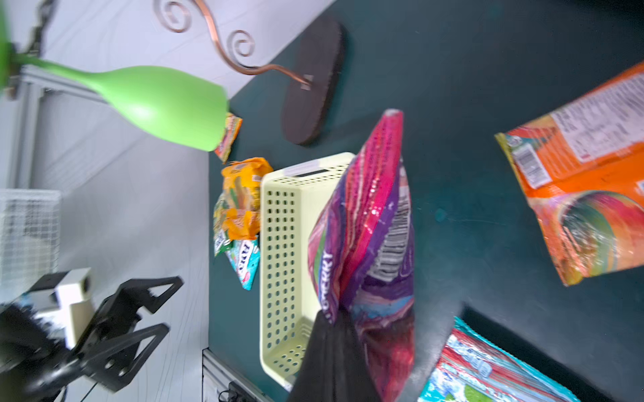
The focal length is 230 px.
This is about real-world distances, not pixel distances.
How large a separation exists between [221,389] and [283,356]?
410 millimetres

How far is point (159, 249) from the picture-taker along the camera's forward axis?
0.688 metres

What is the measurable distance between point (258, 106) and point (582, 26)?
22.58 inches

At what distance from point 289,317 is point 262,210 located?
182 mm

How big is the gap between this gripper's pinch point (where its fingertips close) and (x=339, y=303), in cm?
1.7

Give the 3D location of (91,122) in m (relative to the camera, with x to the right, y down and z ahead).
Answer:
(-0.642, -0.185, 0.607)

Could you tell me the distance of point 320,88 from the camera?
1.343 ft

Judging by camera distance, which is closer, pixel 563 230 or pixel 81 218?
pixel 563 230

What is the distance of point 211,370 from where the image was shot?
664 millimetres

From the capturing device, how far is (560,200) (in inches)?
7.61

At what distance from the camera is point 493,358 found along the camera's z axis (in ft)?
0.707

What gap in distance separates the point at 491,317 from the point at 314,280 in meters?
0.247

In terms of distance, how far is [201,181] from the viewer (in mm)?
792

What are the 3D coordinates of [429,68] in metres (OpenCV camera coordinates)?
(0.131, -0.157, 0.297)

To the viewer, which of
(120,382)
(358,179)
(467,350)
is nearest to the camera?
(358,179)

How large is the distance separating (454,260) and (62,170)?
87.4cm

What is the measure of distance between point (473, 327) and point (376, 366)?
21.8cm

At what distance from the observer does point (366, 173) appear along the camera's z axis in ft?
0.293

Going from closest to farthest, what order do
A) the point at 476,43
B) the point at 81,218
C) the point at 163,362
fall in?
the point at 476,43 → the point at 81,218 → the point at 163,362

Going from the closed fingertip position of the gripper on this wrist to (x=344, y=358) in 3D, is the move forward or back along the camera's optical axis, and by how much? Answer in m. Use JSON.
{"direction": "back", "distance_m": 0.029}

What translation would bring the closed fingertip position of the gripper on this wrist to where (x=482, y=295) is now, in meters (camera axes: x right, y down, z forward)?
(0.163, 0.048, 0.146)

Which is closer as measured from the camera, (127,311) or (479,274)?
(479,274)

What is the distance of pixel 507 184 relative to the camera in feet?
0.771

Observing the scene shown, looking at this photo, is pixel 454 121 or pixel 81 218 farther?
pixel 81 218

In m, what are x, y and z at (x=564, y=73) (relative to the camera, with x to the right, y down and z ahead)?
(0.223, -0.108, 0.213)

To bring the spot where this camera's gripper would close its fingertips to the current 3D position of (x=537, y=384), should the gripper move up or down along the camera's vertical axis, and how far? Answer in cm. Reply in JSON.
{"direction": "down", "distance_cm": 10.0}

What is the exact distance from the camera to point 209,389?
2.193 feet
